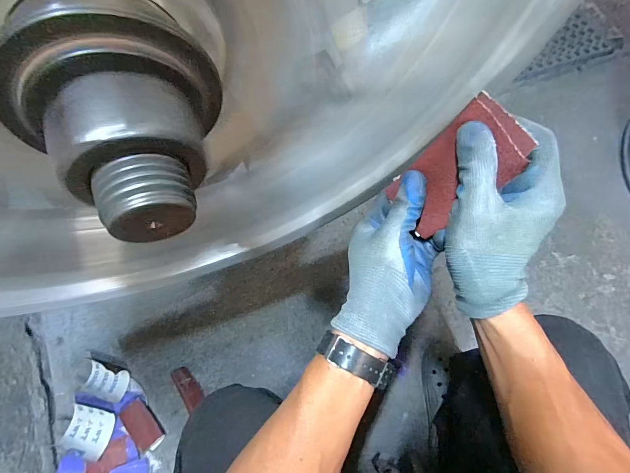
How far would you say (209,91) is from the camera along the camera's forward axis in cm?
17.5

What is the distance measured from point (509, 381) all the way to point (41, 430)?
0.825m

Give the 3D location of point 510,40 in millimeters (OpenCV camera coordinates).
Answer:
(137, -136, 241)

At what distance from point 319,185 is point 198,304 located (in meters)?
0.538

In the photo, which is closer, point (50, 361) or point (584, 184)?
point (50, 361)

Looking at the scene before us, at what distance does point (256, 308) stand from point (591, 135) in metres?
0.975

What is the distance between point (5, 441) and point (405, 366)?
73.9 cm

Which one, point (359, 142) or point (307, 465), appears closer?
point (307, 465)

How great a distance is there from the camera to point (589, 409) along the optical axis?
0.270 meters

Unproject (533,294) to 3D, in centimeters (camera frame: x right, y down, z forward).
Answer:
(50.4, 13.4, 79.2)

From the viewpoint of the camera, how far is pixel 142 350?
0.770 m

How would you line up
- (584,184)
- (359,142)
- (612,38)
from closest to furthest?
(359,142)
(584,184)
(612,38)

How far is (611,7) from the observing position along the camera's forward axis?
104.6cm

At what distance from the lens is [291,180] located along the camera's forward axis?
0.400 meters

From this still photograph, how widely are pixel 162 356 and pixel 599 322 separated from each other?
0.969 metres

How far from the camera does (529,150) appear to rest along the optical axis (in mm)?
251

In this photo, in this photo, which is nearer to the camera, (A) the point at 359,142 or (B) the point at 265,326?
(A) the point at 359,142

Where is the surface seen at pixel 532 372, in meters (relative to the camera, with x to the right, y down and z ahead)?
(0.172, 0.108, 0.272)

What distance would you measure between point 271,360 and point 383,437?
27.9cm

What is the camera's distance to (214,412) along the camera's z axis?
0.369 meters

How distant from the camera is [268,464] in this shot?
275 millimetres

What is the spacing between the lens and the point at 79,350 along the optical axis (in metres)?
0.792

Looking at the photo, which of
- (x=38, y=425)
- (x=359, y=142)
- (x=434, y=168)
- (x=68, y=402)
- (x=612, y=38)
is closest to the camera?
(x=434, y=168)
